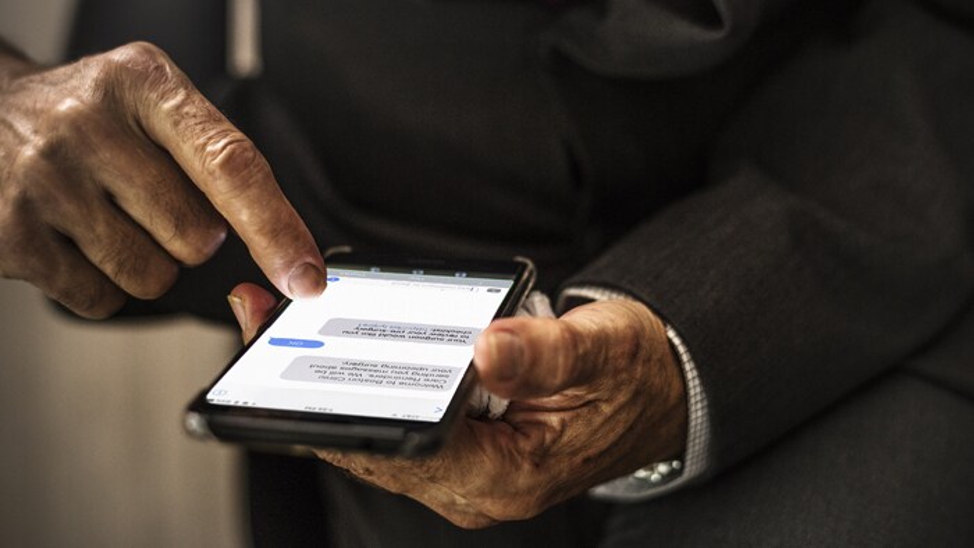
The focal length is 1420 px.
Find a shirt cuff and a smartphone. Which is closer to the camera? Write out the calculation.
Shirt cuff: pixel (697, 422), depth ≈ 54.9 cm
Smartphone: pixel (363, 356), depth ≈ 49.3 cm
Comparison: 49.3 < 54.9
Closer: smartphone
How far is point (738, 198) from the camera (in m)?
0.597
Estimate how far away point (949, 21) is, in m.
0.623
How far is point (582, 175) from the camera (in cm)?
63.7
